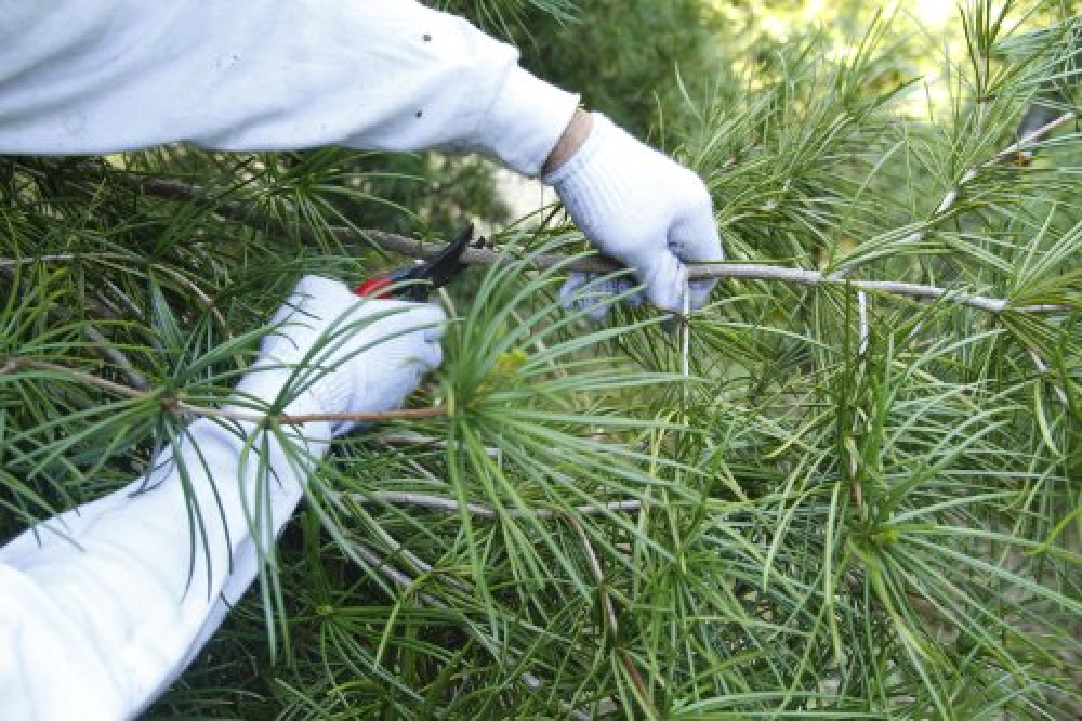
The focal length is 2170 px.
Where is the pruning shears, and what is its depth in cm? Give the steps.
Position in the image: (420, 273)
Opposite edges: (353, 293), (483, 241)
Size in pixels = √((483 − 353)² + (293 − 241)²) = 140 px
Physical size ≈ 8.8 cm
Distance = focal length × physical size ÷ size in pixels = 2170 × 8.8 ÷ 140 = 136.4 cm
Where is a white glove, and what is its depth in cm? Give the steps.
Position in the image: (342, 354)
Opposite edges: (241, 379), (442, 332)
Size in pixels = √((442 − 241)² + (379 − 332)²) = 206 px
Physical size ≈ 12.6 cm
Distance = focal length × physical size ÷ size in pixels = 2170 × 12.6 ÷ 206 = 132.7 cm
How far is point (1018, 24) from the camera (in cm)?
149.2
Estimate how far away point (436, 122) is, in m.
1.309
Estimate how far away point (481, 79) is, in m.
1.314
